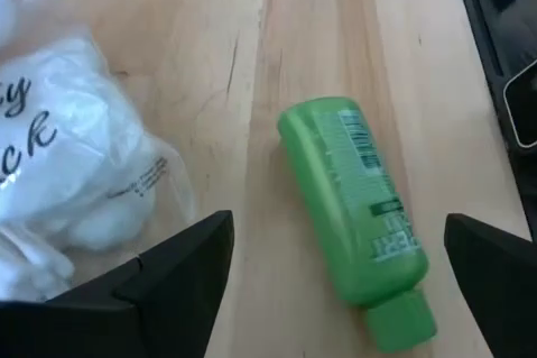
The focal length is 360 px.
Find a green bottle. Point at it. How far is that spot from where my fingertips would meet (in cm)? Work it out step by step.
Where the fingertips would meet: at (341, 227), depth ≈ 11.0 cm
Green bottle: at (358, 216), depth ≈ 12.9 cm
Forward = object depth - fingertip depth = 12.9 - 11.0 = 1.9 cm
Right of the fingertips ≈ 0.8 cm
Down from the fingertips ≈ -0.1 cm
Total distance = sqrt(forward^2 + right^2 + down^2) = sqrt(1.9^2 + 0.8^2 + (-0.1)^2) = 2.1 cm
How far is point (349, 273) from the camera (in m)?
0.120
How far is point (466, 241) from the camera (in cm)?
9.5
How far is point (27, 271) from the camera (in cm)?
10.0
